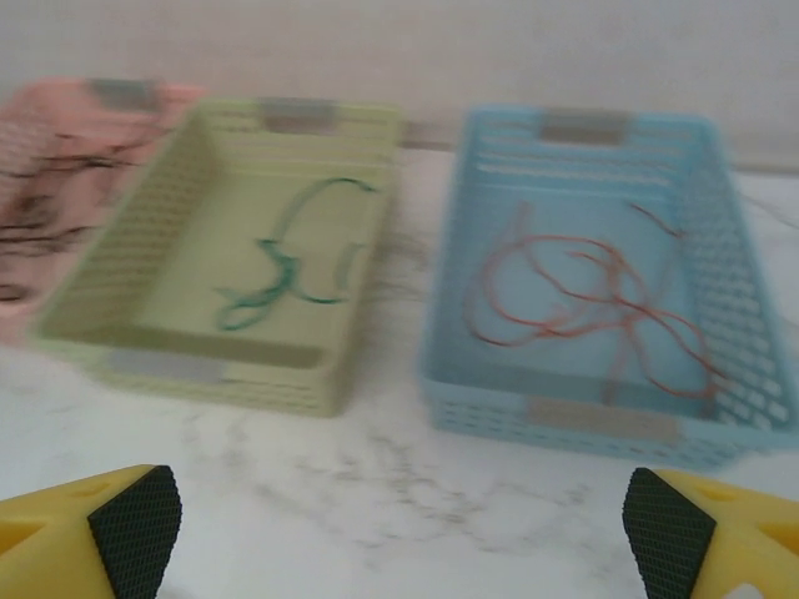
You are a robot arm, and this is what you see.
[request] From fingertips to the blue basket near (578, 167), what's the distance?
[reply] It measures 17.1 inches.
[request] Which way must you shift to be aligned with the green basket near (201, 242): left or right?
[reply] From what I can see, left.
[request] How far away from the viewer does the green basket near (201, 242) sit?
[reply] Roughly 18.6 inches.
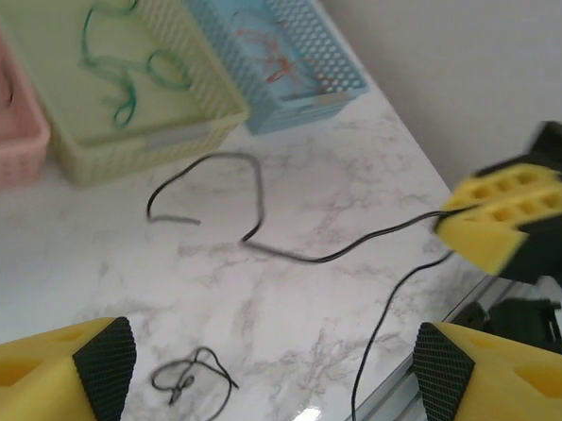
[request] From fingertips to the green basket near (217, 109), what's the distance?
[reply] It measures 17.0 inches.
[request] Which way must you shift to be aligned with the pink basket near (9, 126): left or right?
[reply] From what I can see, left.
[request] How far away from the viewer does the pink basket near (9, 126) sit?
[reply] Roughly 15.2 inches.
